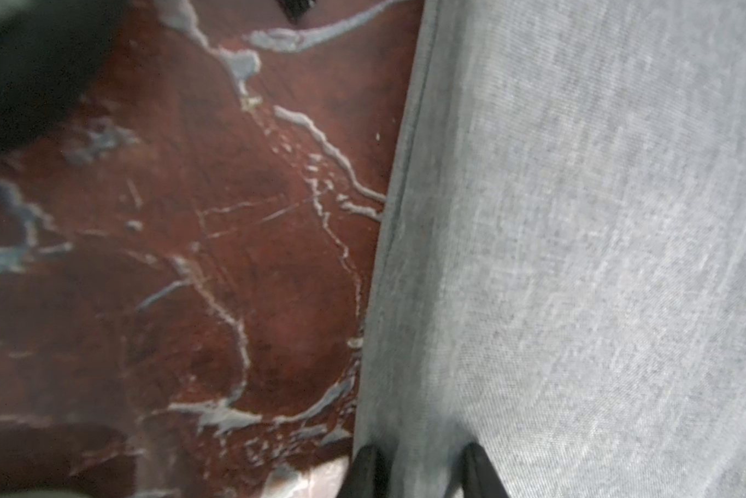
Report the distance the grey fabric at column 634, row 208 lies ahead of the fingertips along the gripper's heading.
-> 1.2 cm
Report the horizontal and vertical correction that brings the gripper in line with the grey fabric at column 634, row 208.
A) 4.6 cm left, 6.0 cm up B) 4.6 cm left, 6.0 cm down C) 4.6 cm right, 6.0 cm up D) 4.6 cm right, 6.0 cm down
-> C)
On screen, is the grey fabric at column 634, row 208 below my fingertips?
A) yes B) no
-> B)
